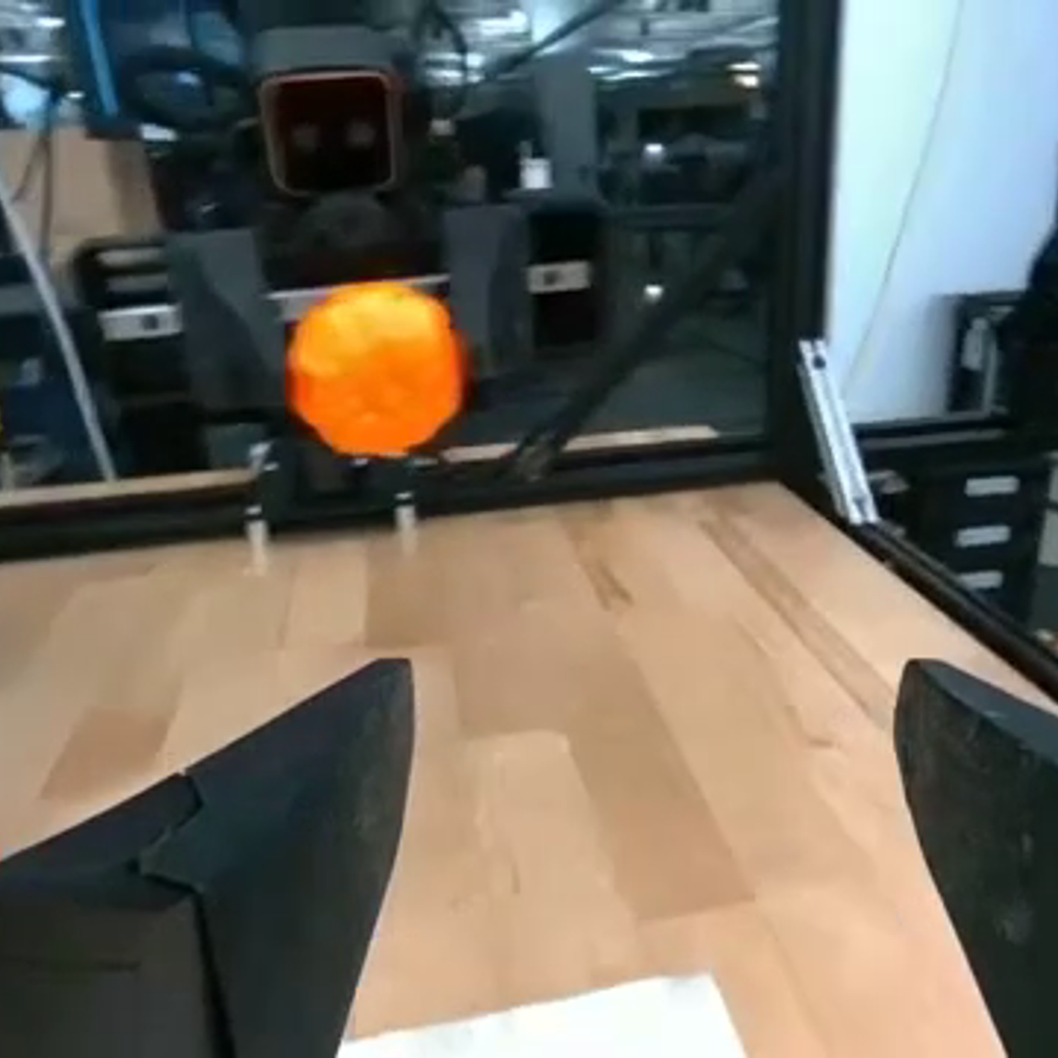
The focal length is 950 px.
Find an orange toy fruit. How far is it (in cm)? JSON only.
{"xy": [374, 354], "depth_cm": 27.4}
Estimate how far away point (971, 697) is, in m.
0.09
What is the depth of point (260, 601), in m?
0.60
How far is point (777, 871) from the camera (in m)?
0.36
